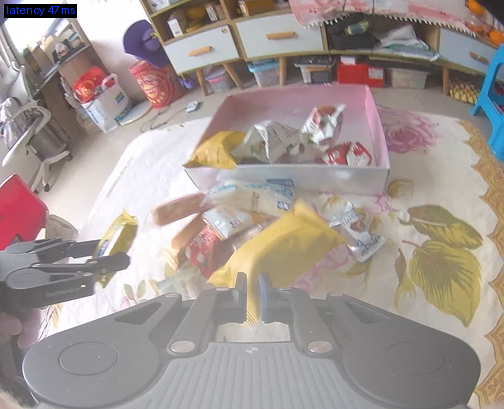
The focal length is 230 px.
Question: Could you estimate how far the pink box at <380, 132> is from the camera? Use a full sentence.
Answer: The pink box at <380, 132> sits 24.9 centimeters from the camera.

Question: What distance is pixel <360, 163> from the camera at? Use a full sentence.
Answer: The distance between the camera and pixel <360, 163> comes out to 25.4 centimeters.

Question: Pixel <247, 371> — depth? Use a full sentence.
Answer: From the viewpoint of this photo, pixel <247, 371> is 4.7 centimeters away.

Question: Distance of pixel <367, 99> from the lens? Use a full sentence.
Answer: The distance from the camera to pixel <367, 99> is 31.0 centimeters.

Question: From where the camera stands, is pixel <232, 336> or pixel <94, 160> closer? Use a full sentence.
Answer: For pixel <232, 336> versus pixel <94, 160>, closer to the camera is pixel <232, 336>.

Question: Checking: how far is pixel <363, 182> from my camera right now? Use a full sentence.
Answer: From the lens, pixel <363, 182> is about 23.8 centimeters away.

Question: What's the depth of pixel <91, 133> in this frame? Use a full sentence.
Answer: By my estimate, pixel <91, 133> is 154.4 centimeters from the camera.

